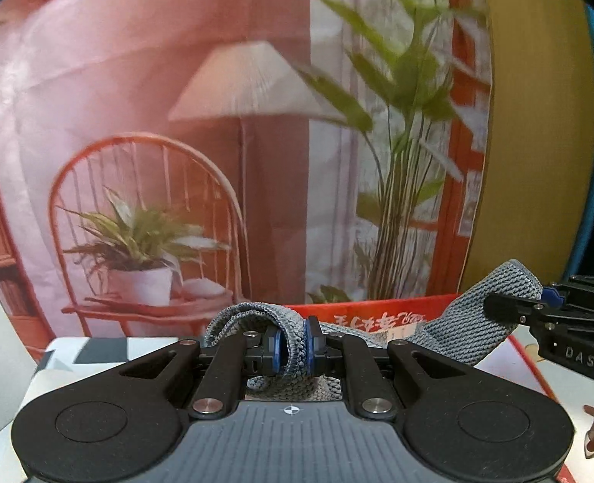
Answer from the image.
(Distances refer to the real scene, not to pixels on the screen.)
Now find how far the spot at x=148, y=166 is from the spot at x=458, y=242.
633 mm
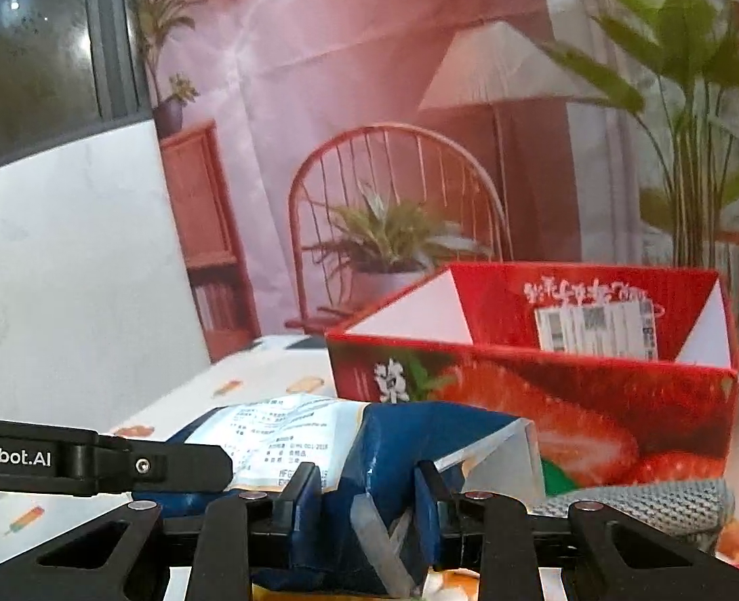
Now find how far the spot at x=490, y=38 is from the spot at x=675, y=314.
480 mm
